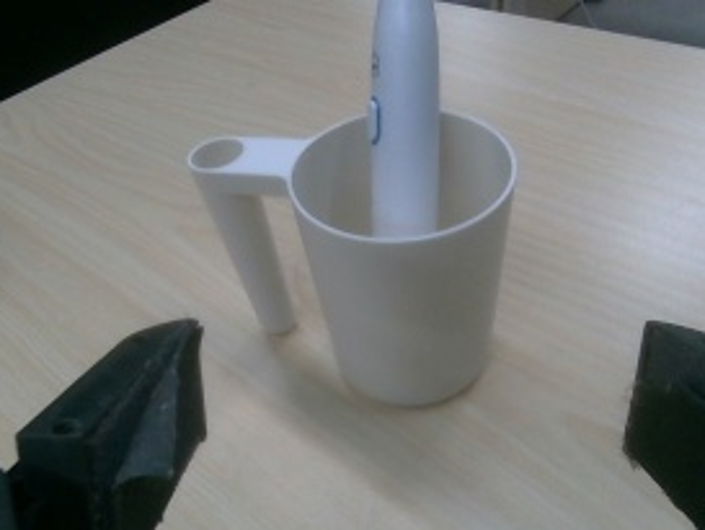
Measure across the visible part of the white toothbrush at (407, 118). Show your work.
Real span ≈ 2.4 cm
Opposite edges: (367, 118), (437, 118)
Span in the image = 437 − 367 = 70 px
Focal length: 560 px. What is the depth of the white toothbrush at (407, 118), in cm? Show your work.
Depth = focal length × real span ÷ span in the image = 560 × 2.4 ÷ 70 = 19.2 cm
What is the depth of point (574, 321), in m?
0.260
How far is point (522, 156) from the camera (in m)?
0.348
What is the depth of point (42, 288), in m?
0.319
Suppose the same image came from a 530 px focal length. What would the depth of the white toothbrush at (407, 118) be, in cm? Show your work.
Depth = focal length × real span ÷ span in the image = 530 × 2.4 ÷ 70 = 18.2 cm
